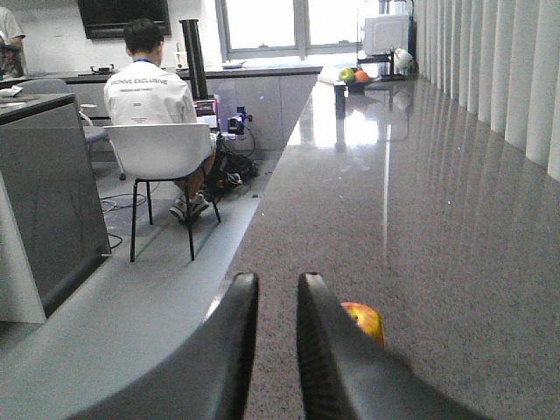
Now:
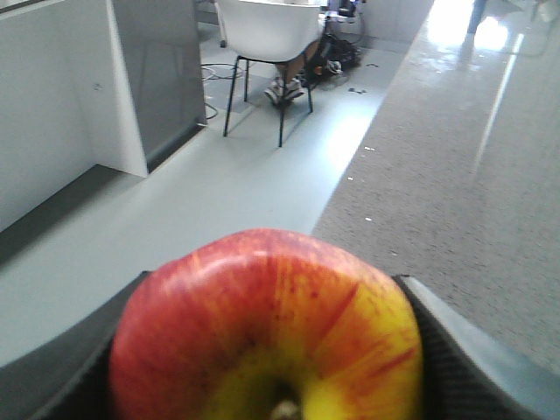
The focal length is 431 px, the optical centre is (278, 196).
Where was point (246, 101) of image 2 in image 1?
[152, 224]
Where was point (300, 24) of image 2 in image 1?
[192, 139]
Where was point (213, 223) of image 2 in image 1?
[128, 354]
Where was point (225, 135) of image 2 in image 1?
[132, 260]
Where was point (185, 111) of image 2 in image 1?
[85, 243]
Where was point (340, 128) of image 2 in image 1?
hidden
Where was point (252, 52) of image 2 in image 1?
[149, 173]
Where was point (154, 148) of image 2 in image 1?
[51, 289]
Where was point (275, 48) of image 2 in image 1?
[171, 165]
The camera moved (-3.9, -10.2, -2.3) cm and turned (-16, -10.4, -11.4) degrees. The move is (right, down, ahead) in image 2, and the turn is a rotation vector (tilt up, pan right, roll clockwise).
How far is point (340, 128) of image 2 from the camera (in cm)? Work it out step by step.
Match in image 1: hidden, so can't triangulate
Depth ≈ 272.6 cm
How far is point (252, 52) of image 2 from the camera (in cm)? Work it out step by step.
Match in image 1: (149, 173)
Lens distortion: small
Corrected for the turn = (149, 173) rotated by (16, 10.4, 11.4) degrees = (245, 32)
Shift in y = 32 - 52 = -20 px
Pixels from centre = 32 - 196 = -164 px
Depth = (focal length · move down - pixels from centre · move ahead) / shift = (431 · (-10.2) - (-164) · (-2.3)) / (-20) = (-4396.2 - 377.2) / (-20) = -4773.4 / (-20) = 238.7 cm
